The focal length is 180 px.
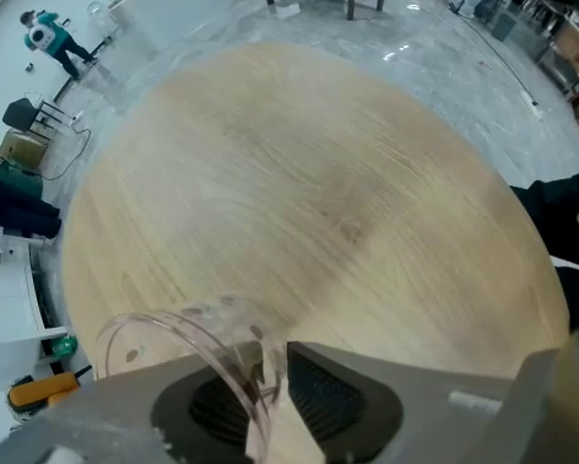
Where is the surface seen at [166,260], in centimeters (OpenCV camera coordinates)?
(-10.3, 2.3, 13.3)

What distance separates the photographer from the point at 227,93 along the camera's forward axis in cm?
16.3

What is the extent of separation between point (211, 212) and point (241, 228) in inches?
1.14

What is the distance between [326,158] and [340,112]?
52 mm

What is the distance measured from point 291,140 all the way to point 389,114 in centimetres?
9.4

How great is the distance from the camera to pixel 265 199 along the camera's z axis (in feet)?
0.446

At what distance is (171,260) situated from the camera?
0.133 metres

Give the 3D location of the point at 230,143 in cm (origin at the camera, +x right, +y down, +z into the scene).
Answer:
(-5.0, -7.9, 14.9)

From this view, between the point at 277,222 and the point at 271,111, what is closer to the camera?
the point at 277,222

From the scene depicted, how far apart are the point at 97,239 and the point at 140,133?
0.443 feet

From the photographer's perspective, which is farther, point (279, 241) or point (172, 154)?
point (172, 154)

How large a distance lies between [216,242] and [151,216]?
75mm

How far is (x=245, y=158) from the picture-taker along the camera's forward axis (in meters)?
0.144

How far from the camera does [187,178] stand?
14.6 cm

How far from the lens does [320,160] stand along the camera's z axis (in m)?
0.139

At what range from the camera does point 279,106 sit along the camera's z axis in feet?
0.503

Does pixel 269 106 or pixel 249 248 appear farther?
pixel 269 106

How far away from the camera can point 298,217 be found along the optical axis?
0.431 feet

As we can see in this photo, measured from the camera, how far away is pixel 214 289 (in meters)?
0.125

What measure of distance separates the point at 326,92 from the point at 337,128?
0.149 feet

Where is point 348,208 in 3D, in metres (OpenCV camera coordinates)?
(0.042, -0.017, 0.130)
